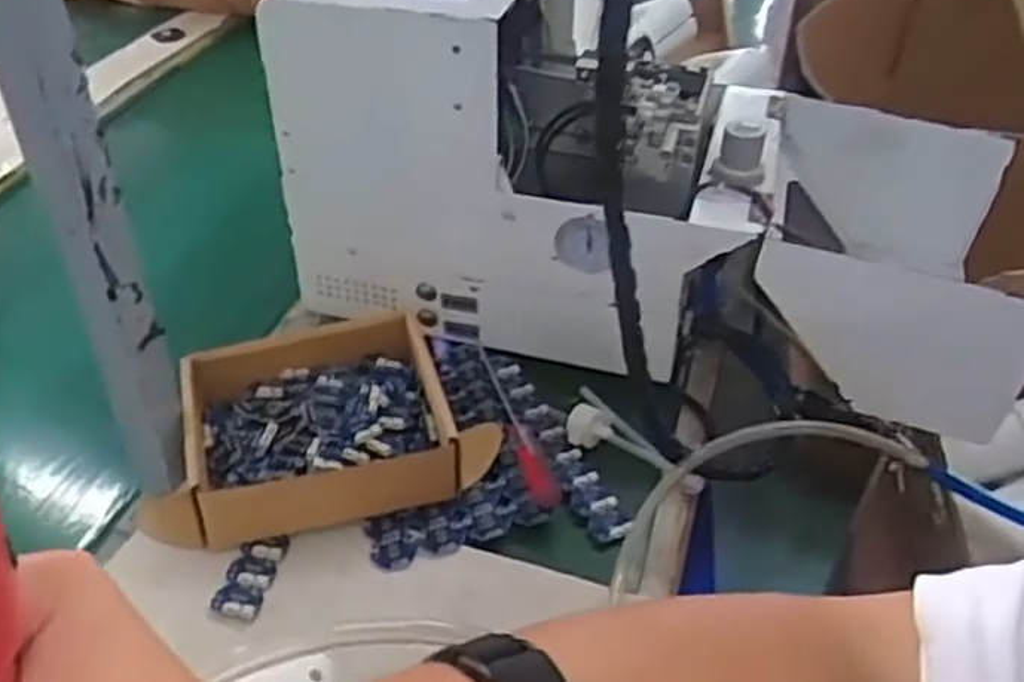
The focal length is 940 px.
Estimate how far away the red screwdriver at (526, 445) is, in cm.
65.1
